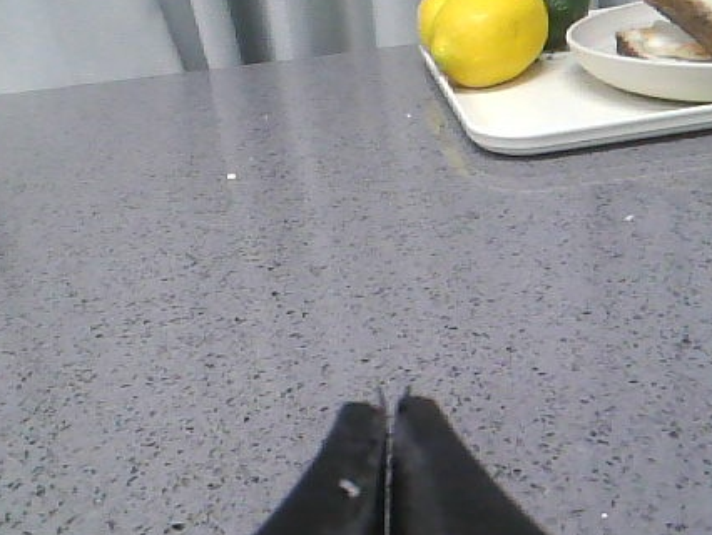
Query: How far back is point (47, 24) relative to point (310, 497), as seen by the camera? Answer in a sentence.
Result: Seen from the camera, point (47, 24) lies further off than point (310, 497) by about 57.6 centimeters.
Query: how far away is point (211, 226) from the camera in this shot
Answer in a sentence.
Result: Point (211, 226) lies at roughly 38.4 centimeters from the camera.
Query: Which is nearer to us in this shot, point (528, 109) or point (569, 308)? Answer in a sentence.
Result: Between point (528, 109) and point (569, 308), the one closer to the camera is point (569, 308).
